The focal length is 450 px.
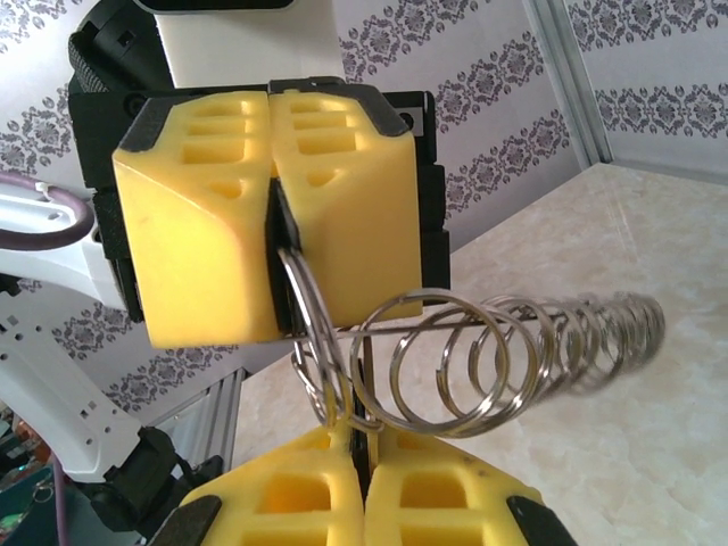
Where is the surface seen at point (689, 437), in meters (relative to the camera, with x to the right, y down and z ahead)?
(0.239, 0.117, 0.324)

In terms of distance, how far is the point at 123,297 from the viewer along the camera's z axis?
0.14 m

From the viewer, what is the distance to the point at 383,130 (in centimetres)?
8.1

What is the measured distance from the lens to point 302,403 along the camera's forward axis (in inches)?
24.41

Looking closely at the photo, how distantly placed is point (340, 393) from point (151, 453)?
493 millimetres

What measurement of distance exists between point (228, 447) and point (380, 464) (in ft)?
2.04

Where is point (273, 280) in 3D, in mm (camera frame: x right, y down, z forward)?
(-12, 0, 58)

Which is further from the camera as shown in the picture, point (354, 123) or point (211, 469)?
point (211, 469)

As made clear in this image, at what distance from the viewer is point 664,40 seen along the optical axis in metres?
0.54

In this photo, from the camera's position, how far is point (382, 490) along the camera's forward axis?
0.07 m

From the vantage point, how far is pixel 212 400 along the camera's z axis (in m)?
0.76

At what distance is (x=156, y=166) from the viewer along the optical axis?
68 mm

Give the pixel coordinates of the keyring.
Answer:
[535, 341]

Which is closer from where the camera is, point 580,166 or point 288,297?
point 288,297

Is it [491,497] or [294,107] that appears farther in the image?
[294,107]

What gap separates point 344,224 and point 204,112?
48 millimetres

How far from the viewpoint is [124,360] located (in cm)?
77.0

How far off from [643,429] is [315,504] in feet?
1.20
